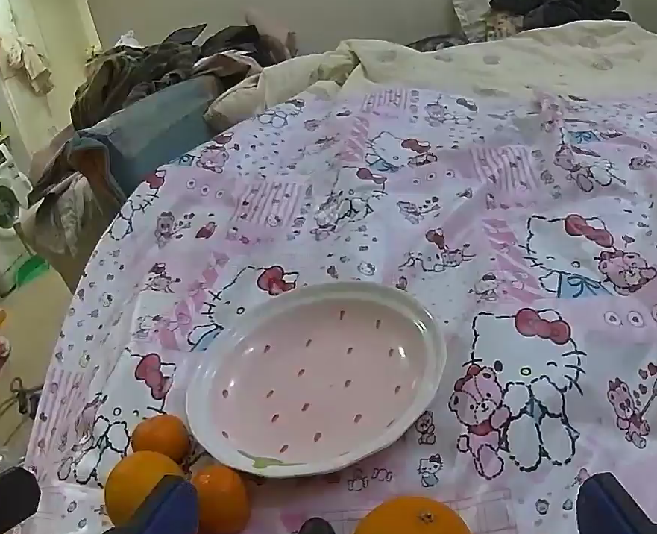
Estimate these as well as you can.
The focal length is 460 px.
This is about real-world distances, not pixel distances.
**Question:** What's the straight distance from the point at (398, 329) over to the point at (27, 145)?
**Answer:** Somewhere around 310.8cm.

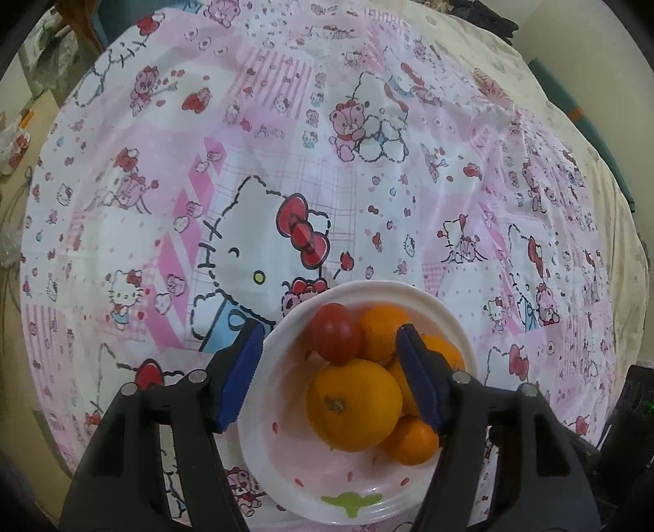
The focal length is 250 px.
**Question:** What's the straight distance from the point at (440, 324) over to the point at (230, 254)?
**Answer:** Somewhere around 17.2cm.

